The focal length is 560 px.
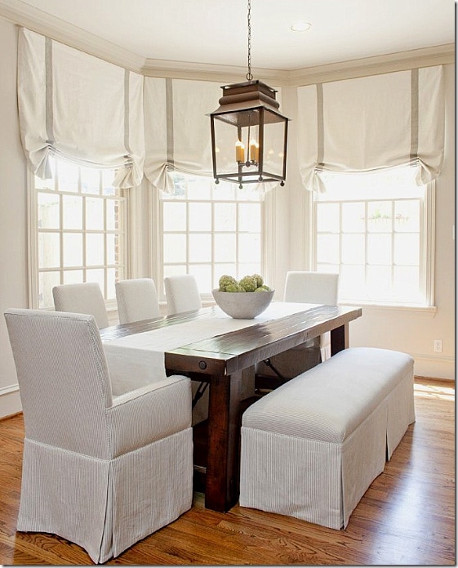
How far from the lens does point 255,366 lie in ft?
14.4

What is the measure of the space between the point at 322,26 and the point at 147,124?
1803 mm

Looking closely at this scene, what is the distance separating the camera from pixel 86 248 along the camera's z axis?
16.0ft

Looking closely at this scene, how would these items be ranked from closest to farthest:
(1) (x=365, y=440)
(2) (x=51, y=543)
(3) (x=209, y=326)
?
(2) (x=51, y=543) → (1) (x=365, y=440) → (3) (x=209, y=326)

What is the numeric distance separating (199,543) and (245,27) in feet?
12.5

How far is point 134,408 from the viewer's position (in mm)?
2240

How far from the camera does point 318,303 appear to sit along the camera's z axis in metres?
4.69

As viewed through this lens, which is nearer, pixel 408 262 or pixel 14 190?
pixel 14 190

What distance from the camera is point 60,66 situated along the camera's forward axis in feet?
14.4

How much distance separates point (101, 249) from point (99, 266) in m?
0.16

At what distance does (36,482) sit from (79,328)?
770mm

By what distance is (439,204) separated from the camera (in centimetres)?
507

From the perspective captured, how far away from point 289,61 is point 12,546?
4638mm

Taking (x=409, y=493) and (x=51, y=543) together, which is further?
(x=409, y=493)

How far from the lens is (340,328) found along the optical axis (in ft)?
13.6

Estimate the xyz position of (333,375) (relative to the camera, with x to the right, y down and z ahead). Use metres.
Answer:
(0.57, 0.50, 3.09)

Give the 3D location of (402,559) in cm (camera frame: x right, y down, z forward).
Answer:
(67, 107, 219)

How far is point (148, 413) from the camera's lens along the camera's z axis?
90.7 inches

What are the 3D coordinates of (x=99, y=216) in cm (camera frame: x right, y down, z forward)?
(-116, -60, 502)

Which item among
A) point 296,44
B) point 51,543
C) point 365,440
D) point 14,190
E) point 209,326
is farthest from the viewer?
point 296,44

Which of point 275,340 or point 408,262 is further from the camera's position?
point 408,262

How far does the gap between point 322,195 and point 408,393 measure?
256cm

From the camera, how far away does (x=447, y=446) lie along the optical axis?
11.2ft
